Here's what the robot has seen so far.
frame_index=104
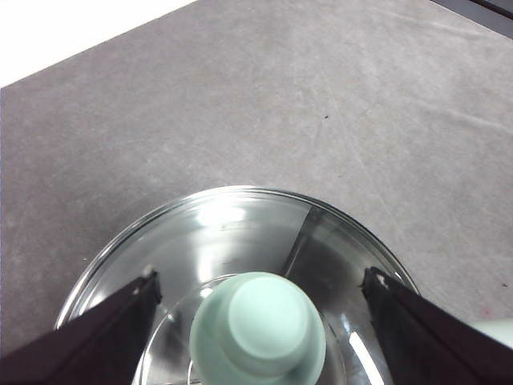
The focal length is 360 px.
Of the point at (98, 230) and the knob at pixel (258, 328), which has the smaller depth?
the knob at pixel (258, 328)

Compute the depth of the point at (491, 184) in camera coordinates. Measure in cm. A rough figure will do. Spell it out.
forty-one centimetres

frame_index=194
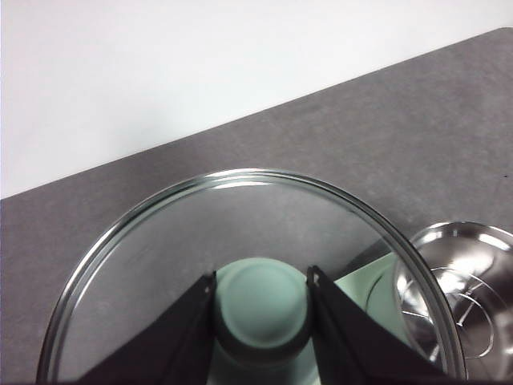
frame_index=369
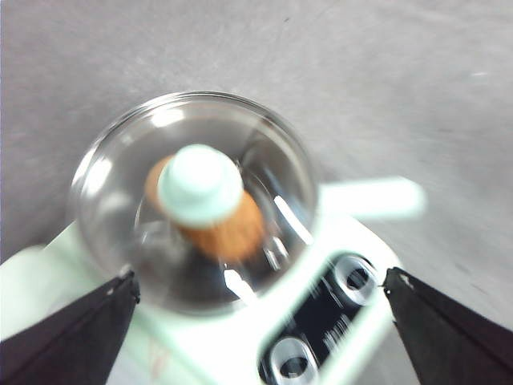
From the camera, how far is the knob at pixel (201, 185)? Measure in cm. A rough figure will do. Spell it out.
twenty centimetres

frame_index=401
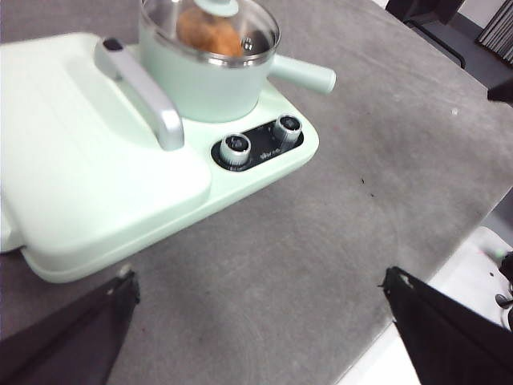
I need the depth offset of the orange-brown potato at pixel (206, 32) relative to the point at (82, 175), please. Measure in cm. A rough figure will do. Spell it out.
eight centimetres

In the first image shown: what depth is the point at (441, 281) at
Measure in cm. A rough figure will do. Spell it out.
thirty-three centimetres

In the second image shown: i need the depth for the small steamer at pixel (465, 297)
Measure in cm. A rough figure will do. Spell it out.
forty centimetres

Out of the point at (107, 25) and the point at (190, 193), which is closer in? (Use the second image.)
the point at (190, 193)

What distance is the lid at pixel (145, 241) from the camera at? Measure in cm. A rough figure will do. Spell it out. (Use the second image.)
sixteen centimetres

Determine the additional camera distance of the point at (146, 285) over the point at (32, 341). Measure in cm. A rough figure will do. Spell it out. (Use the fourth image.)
twenty-eight centimetres

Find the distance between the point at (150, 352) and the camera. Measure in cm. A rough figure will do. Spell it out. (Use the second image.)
eight centimetres

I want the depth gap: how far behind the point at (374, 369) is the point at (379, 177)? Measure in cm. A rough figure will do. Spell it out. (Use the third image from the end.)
forty-eight centimetres

